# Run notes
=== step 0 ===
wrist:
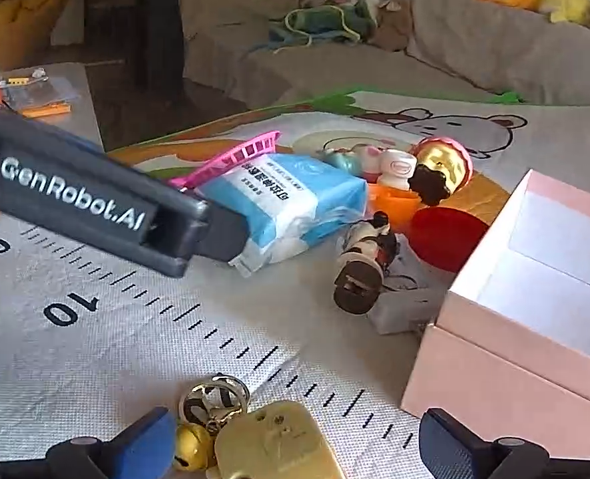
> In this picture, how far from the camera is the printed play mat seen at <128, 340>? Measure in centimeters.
In this image, the depth of the printed play mat seen at <128, 340> is roughly 23.6 centimetres.
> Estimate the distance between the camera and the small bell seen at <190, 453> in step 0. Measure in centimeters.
The estimated depth of the small bell seen at <190, 453> in step 0 from the camera is 17.0 centimetres.
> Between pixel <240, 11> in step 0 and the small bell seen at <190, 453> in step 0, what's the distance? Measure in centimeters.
Measured point to point, pixel <240, 11> in step 0 and the small bell seen at <190, 453> in step 0 are 218.2 centimetres apart.
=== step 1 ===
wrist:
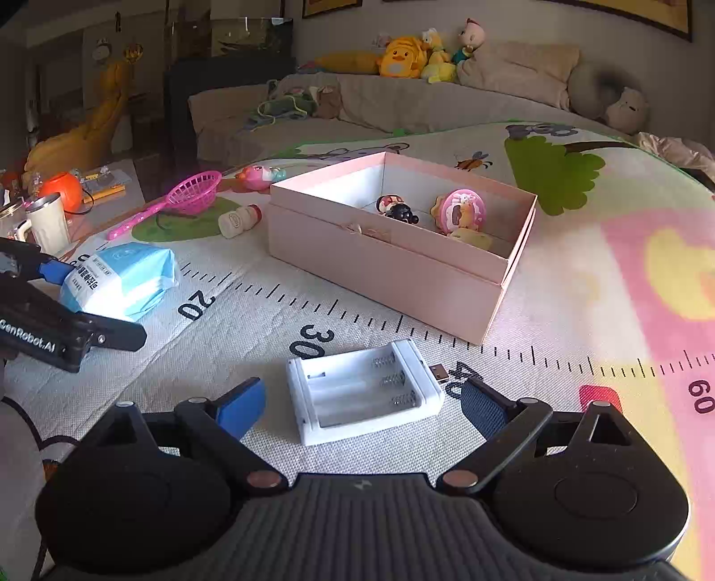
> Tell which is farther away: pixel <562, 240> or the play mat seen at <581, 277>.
Of pixel <562, 240> and the play mat seen at <581, 277>, the more remote from the camera is pixel <562, 240>.
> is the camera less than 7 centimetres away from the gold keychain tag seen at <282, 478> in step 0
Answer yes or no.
No
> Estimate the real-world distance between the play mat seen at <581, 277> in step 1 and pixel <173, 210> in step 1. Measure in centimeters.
In the real scene, the play mat seen at <581, 277> in step 1 and pixel <173, 210> in step 1 are separated by 47.8 centimetres, point to point.
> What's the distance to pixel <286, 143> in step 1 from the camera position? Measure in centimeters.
Relative to the camera, pixel <286, 143> in step 1 sits at a depth of 114.5 centimetres.
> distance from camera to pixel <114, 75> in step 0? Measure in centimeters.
The depth of pixel <114, 75> in step 0 is 215.6 centimetres.
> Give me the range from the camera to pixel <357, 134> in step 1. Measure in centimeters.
The image puts pixel <357, 134> in step 1 at a depth of 130.9 centimetres.
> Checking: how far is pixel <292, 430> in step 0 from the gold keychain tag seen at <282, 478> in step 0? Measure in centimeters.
The Euclidean distance from pixel <292, 430> in step 0 to the gold keychain tag seen at <282, 478> in step 0 measures 1.6 centimetres.
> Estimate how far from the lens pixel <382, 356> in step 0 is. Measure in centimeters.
Pixel <382, 356> in step 0 appears at a camera distance of 24.4 centimetres.
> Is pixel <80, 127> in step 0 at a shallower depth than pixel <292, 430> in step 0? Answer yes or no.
No
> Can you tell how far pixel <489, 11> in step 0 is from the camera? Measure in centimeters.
Pixel <489, 11> in step 0 has a depth from the camera of 133.6 centimetres.
